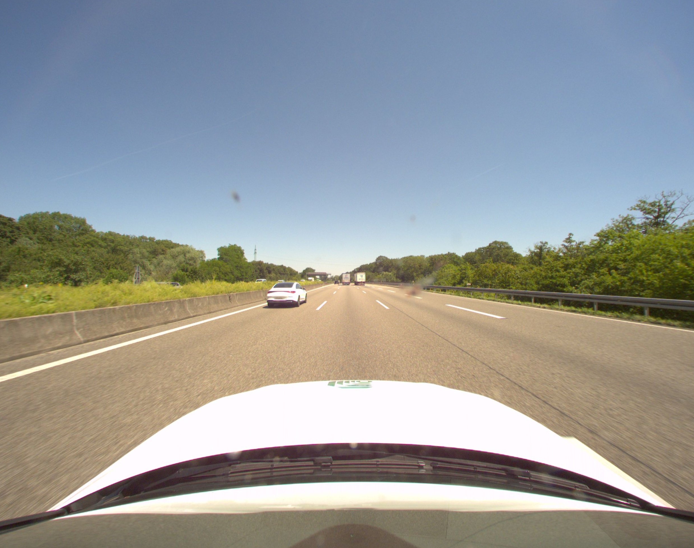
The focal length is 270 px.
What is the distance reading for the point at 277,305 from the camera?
43.3 ft

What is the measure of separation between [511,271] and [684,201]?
1116 inches

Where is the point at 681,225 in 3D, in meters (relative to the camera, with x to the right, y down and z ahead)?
(42.41, -6.13, 34.94)

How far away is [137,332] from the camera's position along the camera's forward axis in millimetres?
8708

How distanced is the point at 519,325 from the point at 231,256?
7929cm

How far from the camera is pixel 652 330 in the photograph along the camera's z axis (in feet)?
25.4

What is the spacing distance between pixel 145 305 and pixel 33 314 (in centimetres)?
312

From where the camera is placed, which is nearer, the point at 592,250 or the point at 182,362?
the point at 182,362

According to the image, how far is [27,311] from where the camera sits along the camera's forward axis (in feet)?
20.6

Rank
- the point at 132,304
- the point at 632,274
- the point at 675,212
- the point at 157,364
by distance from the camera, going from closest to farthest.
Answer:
the point at 157,364
the point at 132,304
the point at 632,274
the point at 675,212

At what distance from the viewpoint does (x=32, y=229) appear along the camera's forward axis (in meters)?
62.2

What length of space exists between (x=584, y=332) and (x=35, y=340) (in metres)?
13.5

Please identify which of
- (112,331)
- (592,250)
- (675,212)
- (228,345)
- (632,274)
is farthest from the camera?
(675,212)

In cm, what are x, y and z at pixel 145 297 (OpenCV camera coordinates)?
(-743, 85, 1003)

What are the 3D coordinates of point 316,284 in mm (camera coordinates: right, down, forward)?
(-6992, 2419, 62191)

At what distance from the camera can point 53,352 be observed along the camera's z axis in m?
6.20

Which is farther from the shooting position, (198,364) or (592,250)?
(592,250)

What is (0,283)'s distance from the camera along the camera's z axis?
33.5 feet

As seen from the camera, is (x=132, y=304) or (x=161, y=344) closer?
(x=161, y=344)

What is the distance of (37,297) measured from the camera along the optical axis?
271 inches

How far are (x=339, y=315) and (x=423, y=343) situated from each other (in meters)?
5.71

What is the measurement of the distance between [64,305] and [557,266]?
2298 cm

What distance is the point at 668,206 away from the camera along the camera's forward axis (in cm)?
3492
